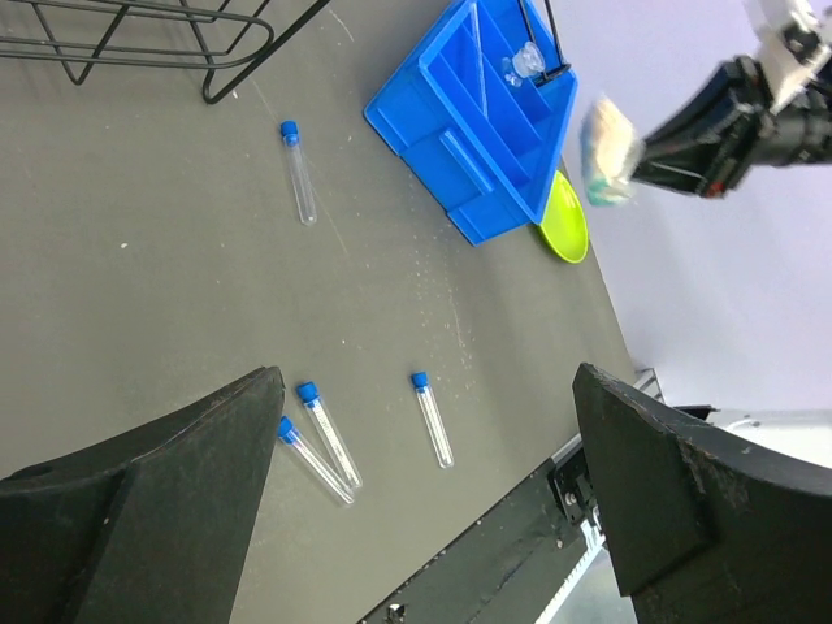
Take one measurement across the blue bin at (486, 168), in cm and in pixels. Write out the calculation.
Real size ≈ 20.0 cm
Edge pixels: (424, 39), (549, 187)
Apparent size = sqrt((549 - 424)^2 + (187 - 39)^2) = 194 px
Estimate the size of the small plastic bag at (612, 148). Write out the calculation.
Real size ≈ 8.7 cm
Edge pixels: (612, 103), (612, 204)
Apparent size = 204 - 103 = 101 px
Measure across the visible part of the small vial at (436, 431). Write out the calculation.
Real size ≈ 9.1 cm
Edge pixels: (417, 372), (448, 467)
Apparent size = sqrt((448 - 417)^2 + (467 - 372)^2) = 100 px
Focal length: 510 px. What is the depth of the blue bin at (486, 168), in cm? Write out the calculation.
Distance = focal length * real size / apparent size = 510 * 20.0 / 194 = 52.6 cm
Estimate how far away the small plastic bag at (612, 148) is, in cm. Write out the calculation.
Distance = focal length * real size / apparent size = 510 * 8.7 / 101 = 43.9 cm
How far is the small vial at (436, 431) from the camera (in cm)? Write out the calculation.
Distance = focal length * real size / apparent size = 510 * 9.1 / 100 = 46.4 cm
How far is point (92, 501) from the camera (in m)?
0.067
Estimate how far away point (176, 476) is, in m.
0.088
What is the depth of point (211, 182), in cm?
35.6
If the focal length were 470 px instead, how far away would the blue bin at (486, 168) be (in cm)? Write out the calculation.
Distance = focal length * real size / apparent size = 470 * 20.0 / 194 = 48.5 cm
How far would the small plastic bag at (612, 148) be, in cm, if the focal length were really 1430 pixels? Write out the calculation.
Distance = focal length * real size / apparent size = 1430 * 8.7 / 101 = 123.2 cm
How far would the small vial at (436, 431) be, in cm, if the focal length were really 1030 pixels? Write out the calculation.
Distance = focal length * real size / apparent size = 1030 * 9.1 / 100 = 93.7 cm
